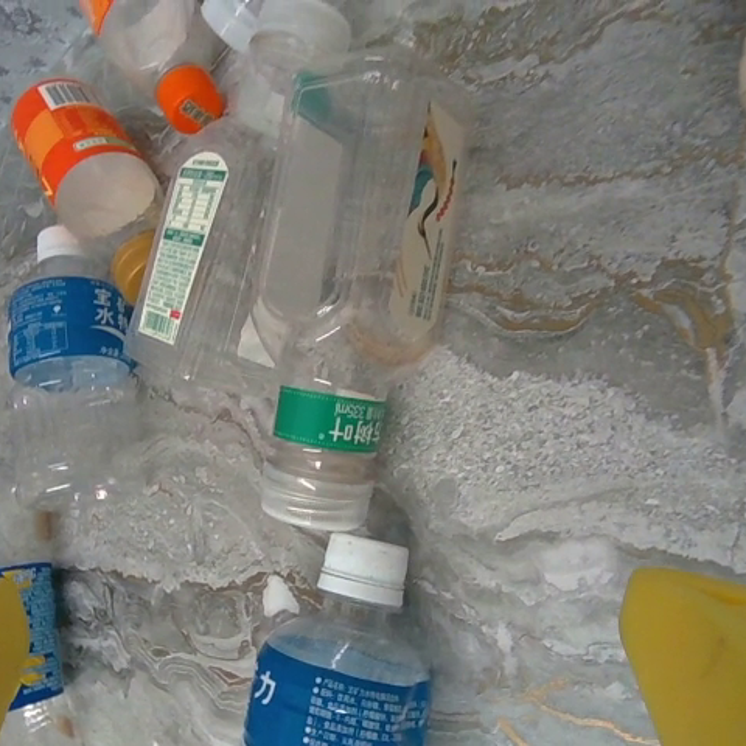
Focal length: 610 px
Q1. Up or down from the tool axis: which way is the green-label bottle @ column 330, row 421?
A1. Down.

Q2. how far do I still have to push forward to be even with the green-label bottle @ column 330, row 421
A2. ~11.1 centimetres.

